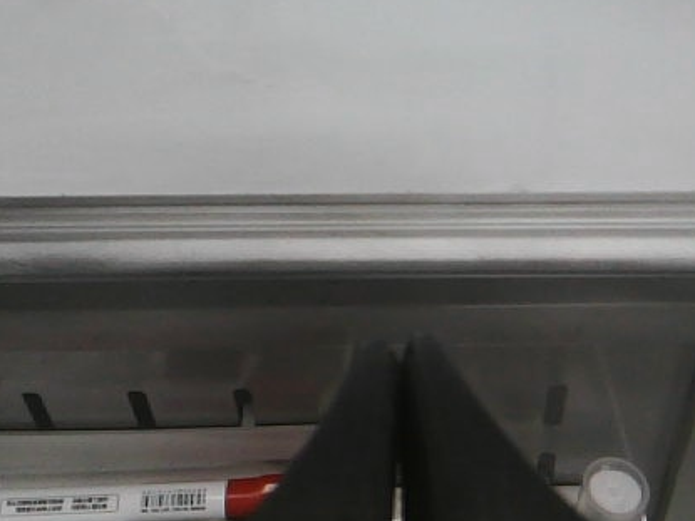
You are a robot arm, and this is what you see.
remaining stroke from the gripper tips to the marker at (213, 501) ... 0.147 meters.
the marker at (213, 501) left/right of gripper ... Left.
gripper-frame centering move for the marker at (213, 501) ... 0.069 meters left, 0.151 meters down.
